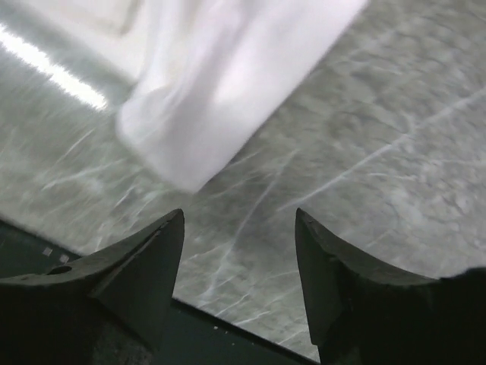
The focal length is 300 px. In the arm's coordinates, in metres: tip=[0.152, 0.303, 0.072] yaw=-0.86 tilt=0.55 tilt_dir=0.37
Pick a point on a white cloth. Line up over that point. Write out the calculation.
White cloth: pixel (226, 60)
Going straight down, the gripper lands at: (224, 176)
Gap right in the image ≈ 0.004 m
Gap up in the image ≈ 0.075 m
Image right, in the arm's axes = (cos(yaw), sin(yaw)) = (cos(-0.86), sin(-0.86)) = (0.652, -0.758)
Image up, in the arm's axes = (-sin(yaw), cos(yaw)) = (0.758, 0.652)
Move = gap right * image right + gap up * image up = 0.004 * (0.652, -0.758) + 0.075 * (0.758, 0.652) = (0.059, 0.046) m
Goal = tip + move = (0.152, 0.303) + (0.059, 0.046) = (0.211, 0.349) m
Distance to move = sqrt(0.059^2 + 0.046^2) = 0.075 m
Already lined up (within 0.02 m)? 0.075 >= 0.02, so no
